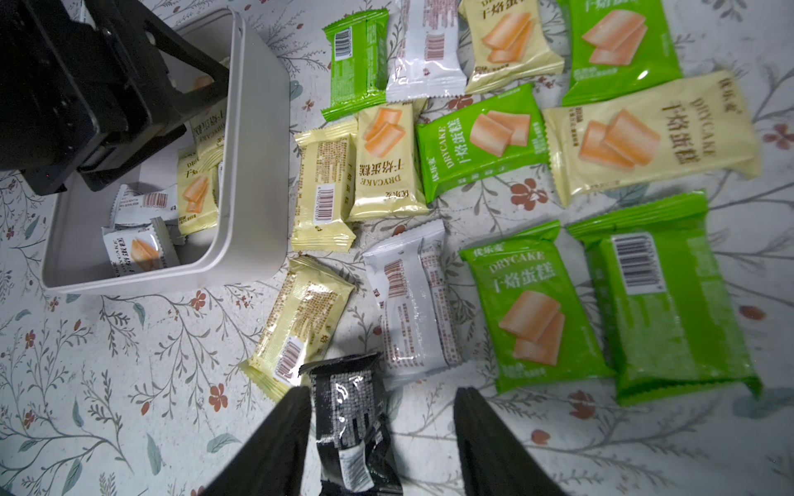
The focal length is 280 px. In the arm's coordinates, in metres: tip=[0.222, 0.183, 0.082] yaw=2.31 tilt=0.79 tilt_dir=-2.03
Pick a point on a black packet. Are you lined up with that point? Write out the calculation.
Black packet: pixel (354, 439)
Spot straight below the gripper: (424, 373)
Gap right in the picture ≈ -0.035 m
Gap up in the picture ≈ -0.031 m
Picture right, in the arm's axes = (cos(yaw), sin(yaw)) = (cos(2.31), sin(2.31)) = (-0.674, 0.739)
Picture up, in the arm's axes = (-sin(yaw), cos(yaw)) = (-0.739, -0.674)
Move = gap right · picture right + gap up · picture up = -0.035 · (-0.674, 0.739) + (-0.031) · (-0.739, -0.674) = (0.046, -0.005) m
Goal = tip + move = (0.222, 0.183) + (0.046, -0.005) = (0.268, 0.178) m
Distance to move = √(0.046² + (-0.005)²) = 0.046 m
Lined up (within 0.02 m)? 0.046 ≥ 0.02, so no
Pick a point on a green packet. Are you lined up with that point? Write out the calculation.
Green packet: pixel (674, 333)
Spot straight below the gripper: (424, 373)
Gap right in the picture ≈ 0.109 m
Gap up in the picture ≈ 0.021 m
Picture right, in the arm's axes = (cos(yaw), sin(yaw)) = (cos(2.31), sin(2.31)) = (-0.674, 0.739)
Picture up, in the arm's axes = (-sin(yaw), cos(yaw)) = (-0.739, -0.674)
Move = gap right · picture right + gap up · picture up = 0.109 · (-0.674, 0.739) + 0.021 · (-0.739, -0.674) = (-0.089, 0.066) m
Goal = tip + move = (0.222, 0.183) + (-0.089, 0.066) = (0.133, 0.249) m
Distance to move = √((-0.089)² + 0.066²) = 0.111 m
Lined up (within 0.02 m)? 0.111 ≥ 0.02, so no
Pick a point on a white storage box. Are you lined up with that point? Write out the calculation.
White storage box: pixel (238, 252)
Spot straight below the gripper: (424, 373)
Gap right in the picture ≈ -0.108 m
Gap up in the picture ≈ 0.062 m
Picture right, in the arm's axes = (cos(yaw), sin(yaw)) = (cos(2.31), sin(2.31)) = (-0.674, 0.739)
Picture up, in the arm's axes = (-sin(yaw), cos(yaw)) = (-0.739, -0.674)
Move = gap right · picture right + gap up · picture up = -0.108 · (-0.674, 0.739) + 0.062 · (-0.739, -0.674) = (0.027, -0.122) m
Goal = tip + move = (0.222, 0.183) + (0.027, -0.122) = (0.249, 0.061) m
Distance to move = √(0.027² + (-0.122)²) = 0.125 m
Lined up (within 0.02 m)? 0.125 ≥ 0.02, so no
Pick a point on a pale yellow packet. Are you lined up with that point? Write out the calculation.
Pale yellow packet: pixel (676, 129)
Spot straight below the gripper: (424, 373)
Gap right in the picture ≈ 0.126 m
Gap up in the picture ≈ 0.108 m
Picture right, in the arm's axes = (cos(yaw), sin(yaw)) = (cos(2.31), sin(2.31)) = (-0.674, 0.739)
Picture up, in the arm's axes = (-sin(yaw), cos(yaw)) = (-0.739, -0.674)
Move = gap right · picture right + gap up · picture up = 0.126 · (-0.674, 0.739) + 0.108 · (-0.739, -0.674) = (-0.165, 0.020) m
Goal = tip + move = (0.222, 0.183) + (-0.165, 0.020) = (0.057, 0.203) m
Distance to move = √((-0.165)² + 0.020²) = 0.166 m
Lined up (within 0.02 m)? 0.166 ≥ 0.02, so no
